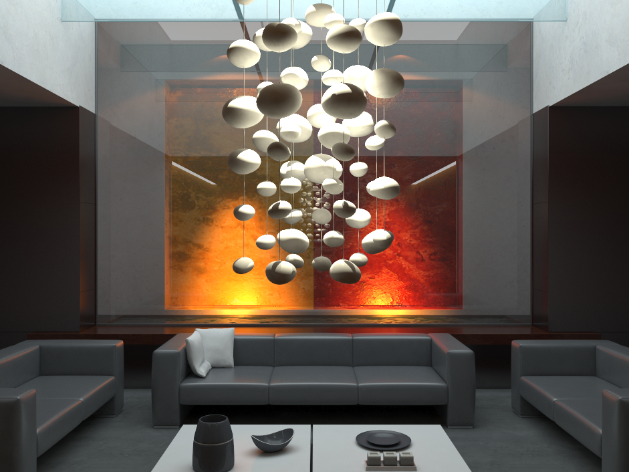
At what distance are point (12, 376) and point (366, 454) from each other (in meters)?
2.93

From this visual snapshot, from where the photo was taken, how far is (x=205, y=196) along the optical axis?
6.77m

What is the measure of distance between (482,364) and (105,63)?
17.6ft

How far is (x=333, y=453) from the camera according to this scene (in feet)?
13.2

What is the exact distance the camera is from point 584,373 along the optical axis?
531 cm

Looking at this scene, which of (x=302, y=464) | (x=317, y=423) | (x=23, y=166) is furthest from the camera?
(x=23, y=166)

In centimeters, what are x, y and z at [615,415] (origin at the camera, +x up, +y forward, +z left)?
(-109, 361, -183)

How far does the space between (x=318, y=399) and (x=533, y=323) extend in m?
3.02

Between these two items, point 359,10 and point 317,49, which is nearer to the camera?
point 359,10

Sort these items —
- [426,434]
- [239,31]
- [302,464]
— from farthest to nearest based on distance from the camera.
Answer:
1. [239,31]
2. [426,434]
3. [302,464]

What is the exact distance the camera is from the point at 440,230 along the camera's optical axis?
267 inches

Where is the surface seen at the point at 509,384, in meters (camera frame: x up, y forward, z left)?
(-1.57, 6.30, -2.07)

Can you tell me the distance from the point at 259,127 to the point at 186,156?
2.97ft

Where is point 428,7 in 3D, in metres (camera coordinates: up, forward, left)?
(2.25, 5.84, -1.13)

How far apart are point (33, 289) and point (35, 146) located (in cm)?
153

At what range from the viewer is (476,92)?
6767 mm

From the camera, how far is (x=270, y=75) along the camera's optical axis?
6766 millimetres

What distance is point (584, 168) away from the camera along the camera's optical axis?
20.6ft

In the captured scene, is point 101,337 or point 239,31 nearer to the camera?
point 101,337

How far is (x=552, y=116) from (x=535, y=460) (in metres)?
3.62

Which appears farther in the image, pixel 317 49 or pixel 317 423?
pixel 317 49

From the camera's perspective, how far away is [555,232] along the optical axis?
629 cm

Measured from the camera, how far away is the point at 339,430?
4.51 metres
